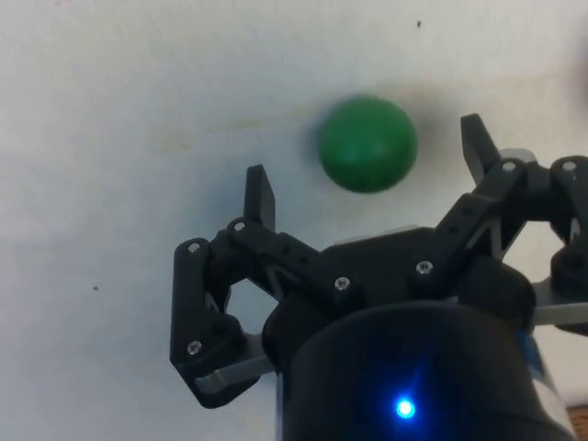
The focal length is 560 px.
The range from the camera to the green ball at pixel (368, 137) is 233 millimetres.
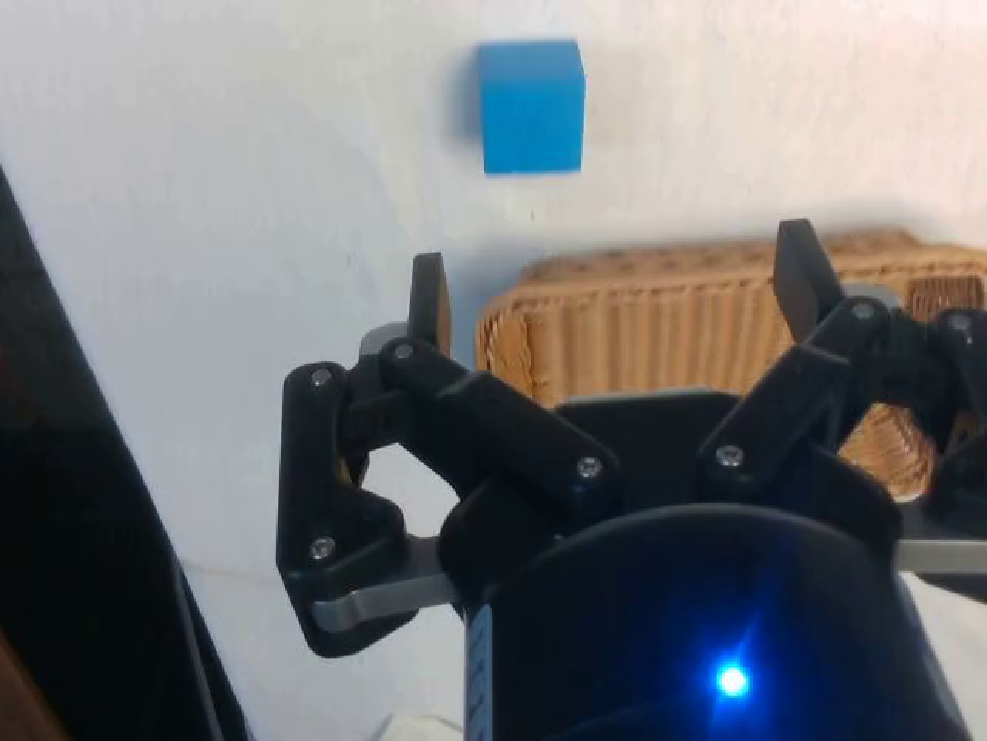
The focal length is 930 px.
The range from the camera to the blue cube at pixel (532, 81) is 448 millimetres.
